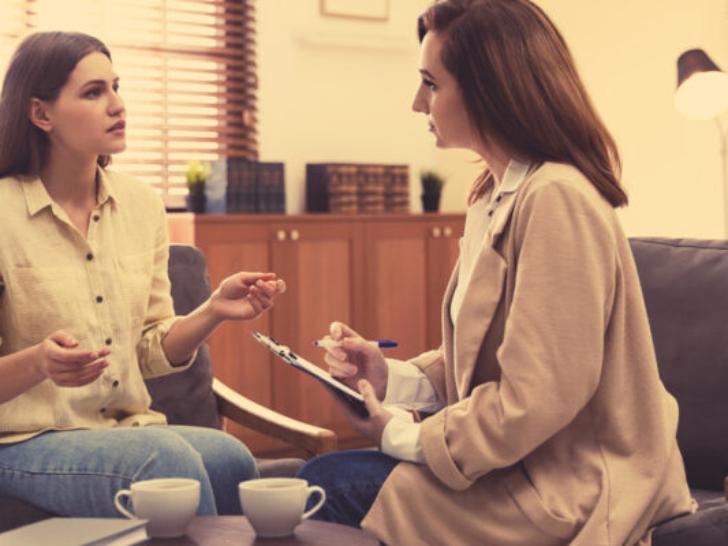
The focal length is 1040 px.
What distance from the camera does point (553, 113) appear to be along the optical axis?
1.45m

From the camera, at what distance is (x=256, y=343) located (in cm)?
405

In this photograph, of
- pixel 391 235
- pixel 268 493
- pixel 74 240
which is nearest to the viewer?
pixel 268 493

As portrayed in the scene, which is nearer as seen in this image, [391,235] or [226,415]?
[226,415]

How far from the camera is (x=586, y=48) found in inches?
195

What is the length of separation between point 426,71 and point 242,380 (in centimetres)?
266

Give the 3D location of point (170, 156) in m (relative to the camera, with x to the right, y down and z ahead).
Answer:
(-0.83, -0.50, 4.41)

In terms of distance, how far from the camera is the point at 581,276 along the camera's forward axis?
1320mm

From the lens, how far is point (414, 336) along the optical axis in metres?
4.55

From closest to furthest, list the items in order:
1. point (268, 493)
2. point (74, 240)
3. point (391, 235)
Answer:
point (268, 493), point (74, 240), point (391, 235)

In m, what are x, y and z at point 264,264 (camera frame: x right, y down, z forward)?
(-0.40, -0.04, 4.14)

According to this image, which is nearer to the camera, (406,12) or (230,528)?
(230,528)

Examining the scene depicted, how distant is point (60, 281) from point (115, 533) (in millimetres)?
644

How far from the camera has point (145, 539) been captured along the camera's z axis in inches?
55.0

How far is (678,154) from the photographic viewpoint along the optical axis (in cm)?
461

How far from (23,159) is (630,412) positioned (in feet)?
3.96

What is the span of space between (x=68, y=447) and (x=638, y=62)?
3697 mm

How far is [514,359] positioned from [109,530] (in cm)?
58

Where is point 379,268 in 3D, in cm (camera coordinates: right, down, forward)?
(6, -2, 446)

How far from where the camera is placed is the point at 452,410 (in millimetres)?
1393

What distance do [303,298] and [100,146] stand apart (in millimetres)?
2336

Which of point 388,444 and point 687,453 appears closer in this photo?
point 388,444

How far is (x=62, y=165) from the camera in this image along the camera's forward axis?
1958 millimetres
